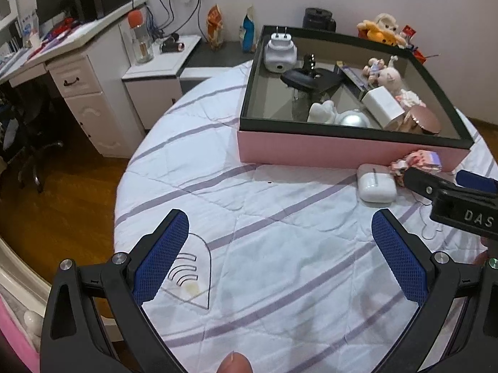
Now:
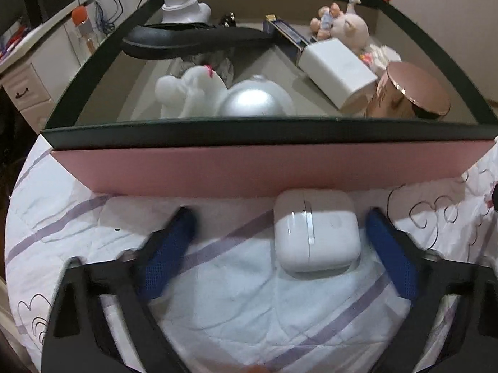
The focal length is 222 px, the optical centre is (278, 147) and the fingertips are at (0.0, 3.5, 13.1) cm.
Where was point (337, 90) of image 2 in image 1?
[383, 118]
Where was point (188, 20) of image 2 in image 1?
[289, 59]
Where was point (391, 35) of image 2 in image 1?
[414, 80]
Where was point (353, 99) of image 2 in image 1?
[391, 123]
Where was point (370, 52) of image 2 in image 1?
[401, 94]
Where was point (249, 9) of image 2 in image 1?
[321, 52]
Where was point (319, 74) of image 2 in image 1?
[374, 108]
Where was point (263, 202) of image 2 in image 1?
[349, 170]
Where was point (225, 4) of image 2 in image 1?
[306, 46]
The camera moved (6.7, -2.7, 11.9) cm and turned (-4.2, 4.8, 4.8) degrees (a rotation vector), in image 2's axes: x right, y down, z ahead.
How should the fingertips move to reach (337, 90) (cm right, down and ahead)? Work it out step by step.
In image 1: (383, 118)
Lens distortion: too large to triangulate
Depth ≈ 14.9 cm
Right of the camera ≈ 4.2 cm
Down from the camera ≈ -4.0 cm
From the fingertips = (right, down, depth) − fingertips = (4.2, -4.0, 14.9) − (0.0, 3.5, 13.1) = (4.2, -7.5, 1.8) cm
Is that point where the fingertips would close? no
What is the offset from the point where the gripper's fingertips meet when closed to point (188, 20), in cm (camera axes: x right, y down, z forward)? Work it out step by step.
In image 1: (289, 59)
Lens distortion: too large to triangulate
Depth ≈ 18.2 cm
Right of the camera ≈ -8.9 cm
Down from the camera ≈ -12.6 cm
From the fingertips = (right, down, depth) − fingertips = (-8.9, -12.6, 18.2) − (0.0, 3.5, 13.1) = (-8.9, -16.1, 5.1) cm
Is that point where the fingertips would close? no
